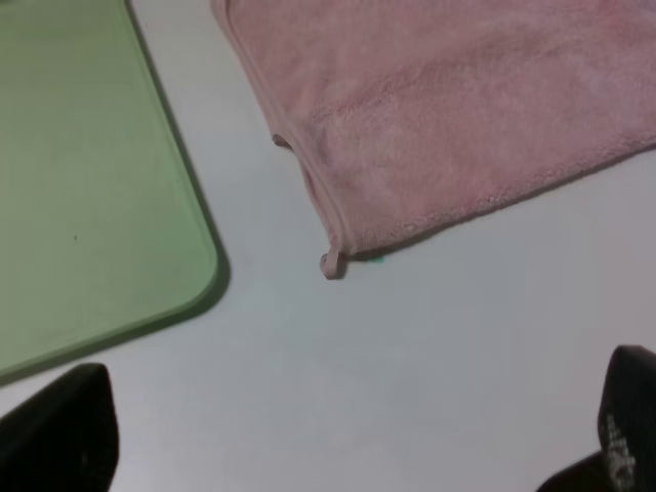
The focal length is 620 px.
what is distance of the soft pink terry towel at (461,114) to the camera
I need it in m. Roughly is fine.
0.47
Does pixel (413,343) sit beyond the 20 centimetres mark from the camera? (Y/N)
Y
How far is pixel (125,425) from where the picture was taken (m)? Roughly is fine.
0.36
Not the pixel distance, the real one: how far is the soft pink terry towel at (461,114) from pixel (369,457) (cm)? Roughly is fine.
26
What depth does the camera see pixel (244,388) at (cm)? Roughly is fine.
37
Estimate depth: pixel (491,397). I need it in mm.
360
